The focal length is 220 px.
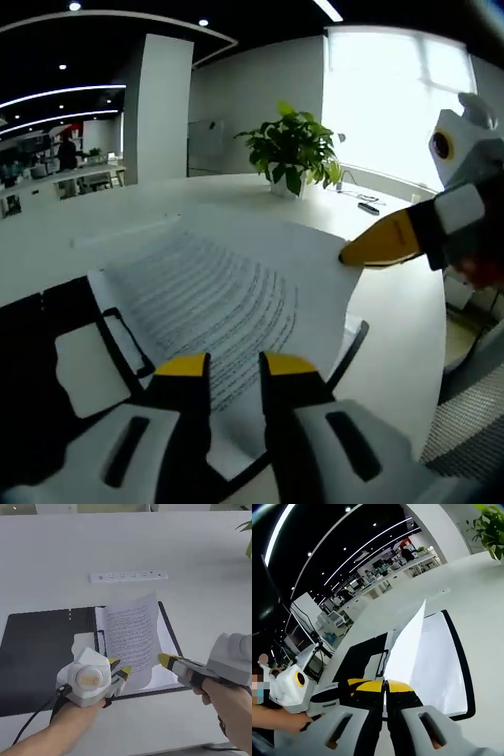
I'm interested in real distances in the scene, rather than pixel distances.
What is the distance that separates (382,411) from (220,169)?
343.5 cm

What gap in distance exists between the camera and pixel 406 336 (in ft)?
0.70

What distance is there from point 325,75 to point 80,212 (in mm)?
2754

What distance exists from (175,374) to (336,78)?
2.86 meters

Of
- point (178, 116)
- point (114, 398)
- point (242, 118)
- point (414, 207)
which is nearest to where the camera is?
point (414, 207)

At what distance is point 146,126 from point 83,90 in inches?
153.50

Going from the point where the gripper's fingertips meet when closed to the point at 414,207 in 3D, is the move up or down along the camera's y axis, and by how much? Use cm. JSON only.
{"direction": "up", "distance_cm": 8.3}

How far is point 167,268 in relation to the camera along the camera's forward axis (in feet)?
0.90

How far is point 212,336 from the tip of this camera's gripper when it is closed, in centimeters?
8.2

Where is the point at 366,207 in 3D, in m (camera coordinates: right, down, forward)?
(0.476, -0.182, 0.812)

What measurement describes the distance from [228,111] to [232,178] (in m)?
2.44

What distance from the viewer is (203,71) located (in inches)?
115.70

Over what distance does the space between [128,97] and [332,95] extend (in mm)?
2583

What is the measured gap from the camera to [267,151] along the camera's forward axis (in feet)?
2.46

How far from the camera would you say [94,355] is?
0.15m

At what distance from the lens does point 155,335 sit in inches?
7.19

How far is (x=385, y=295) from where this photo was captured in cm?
29.0

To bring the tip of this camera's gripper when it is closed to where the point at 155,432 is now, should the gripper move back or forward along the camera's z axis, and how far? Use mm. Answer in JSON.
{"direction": "back", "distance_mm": 72}

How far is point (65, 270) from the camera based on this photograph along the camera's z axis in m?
0.26

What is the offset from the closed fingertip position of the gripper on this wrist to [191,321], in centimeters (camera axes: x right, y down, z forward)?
(-5.3, 1.0, 8.7)

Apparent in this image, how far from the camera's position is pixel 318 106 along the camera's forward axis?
2.09 meters

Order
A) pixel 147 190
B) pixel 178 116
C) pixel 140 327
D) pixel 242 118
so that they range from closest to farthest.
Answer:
pixel 140 327, pixel 147 190, pixel 178 116, pixel 242 118

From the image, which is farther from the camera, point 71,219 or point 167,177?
point 167,177

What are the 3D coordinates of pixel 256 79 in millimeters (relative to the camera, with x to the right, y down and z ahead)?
(121, -2441, 2435)

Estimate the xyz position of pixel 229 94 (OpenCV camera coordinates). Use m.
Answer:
(-0.298, -2.432, 2.764)

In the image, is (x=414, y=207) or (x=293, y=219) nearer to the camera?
(x=414, y=207)

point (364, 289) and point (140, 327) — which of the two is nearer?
point (140, 327)
